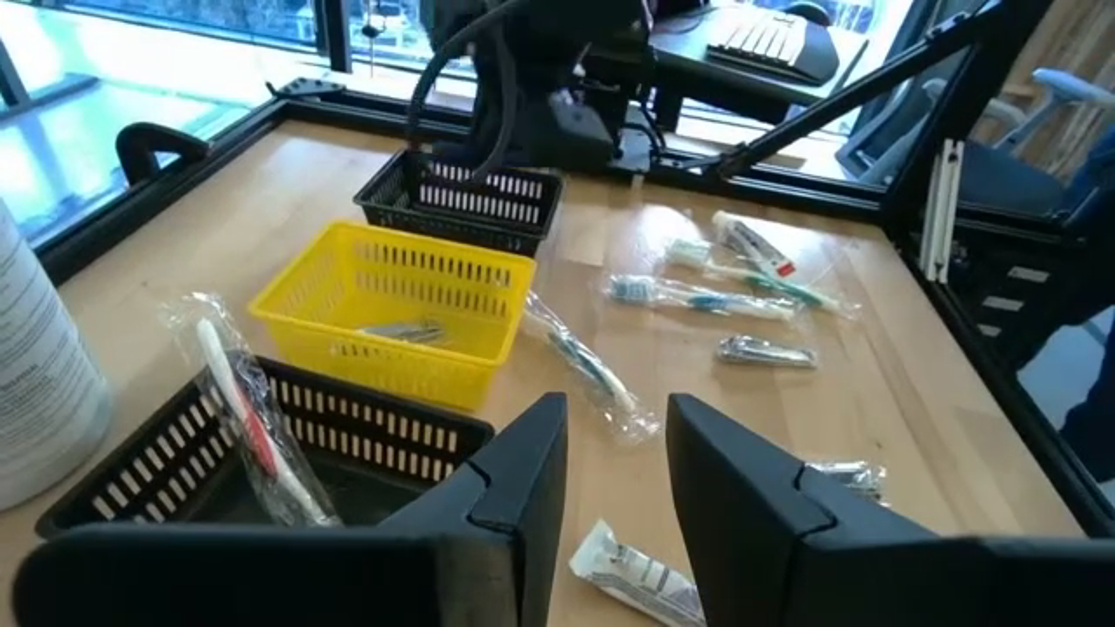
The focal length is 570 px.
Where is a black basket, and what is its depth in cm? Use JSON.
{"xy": [455, 202], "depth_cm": 53.2}
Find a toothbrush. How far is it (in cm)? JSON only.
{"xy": [633, 288], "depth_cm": 47.3}
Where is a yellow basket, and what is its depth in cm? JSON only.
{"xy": [373, 277], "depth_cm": 42.0}
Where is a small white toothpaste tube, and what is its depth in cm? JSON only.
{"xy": [610, 565], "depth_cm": 27.6}
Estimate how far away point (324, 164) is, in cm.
58.4
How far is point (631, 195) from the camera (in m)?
0.63
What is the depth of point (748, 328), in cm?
47.4
